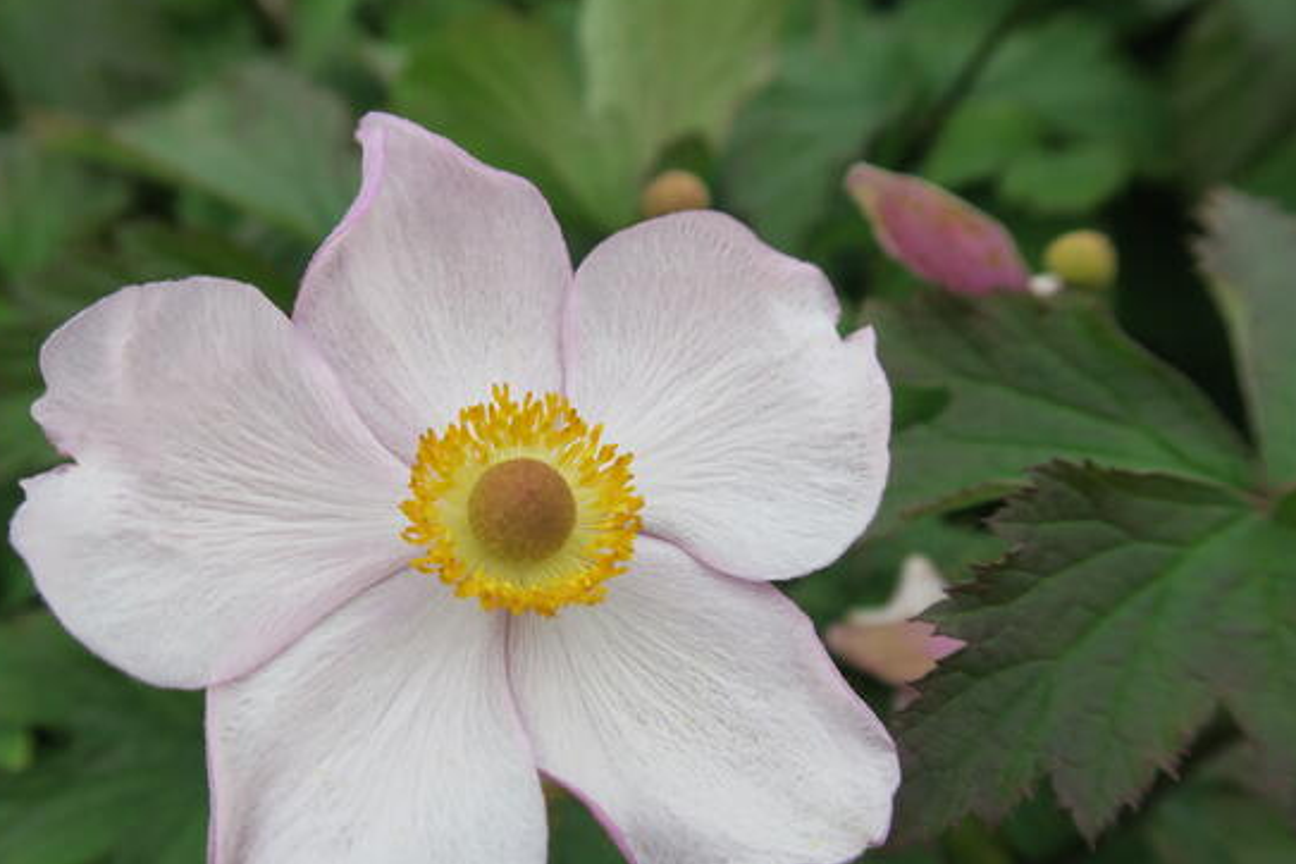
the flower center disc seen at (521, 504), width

2 cm

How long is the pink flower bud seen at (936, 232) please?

2 cm

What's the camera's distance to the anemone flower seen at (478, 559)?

15 cm

